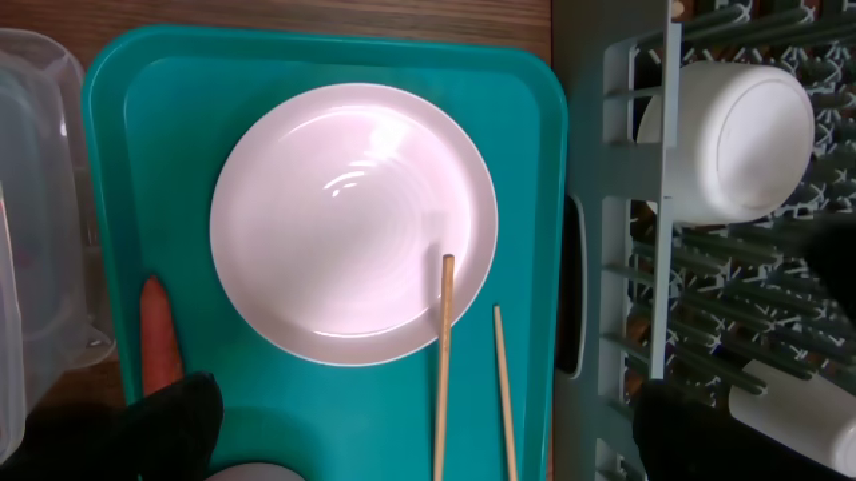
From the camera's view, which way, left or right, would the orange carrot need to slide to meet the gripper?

right

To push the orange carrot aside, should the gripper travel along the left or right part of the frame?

left

